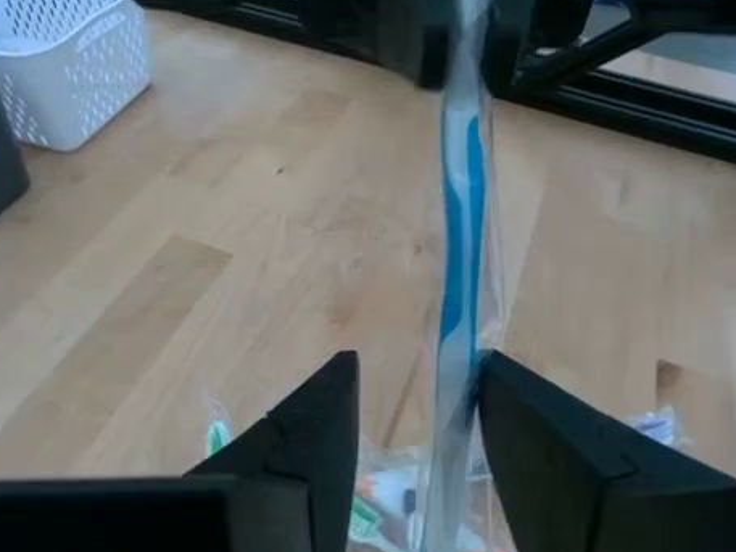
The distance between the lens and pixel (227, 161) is 16 inches.
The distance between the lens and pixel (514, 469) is 3 inches.
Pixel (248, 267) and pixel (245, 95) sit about 8 inches from each other.
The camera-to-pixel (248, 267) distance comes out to 14 inches.
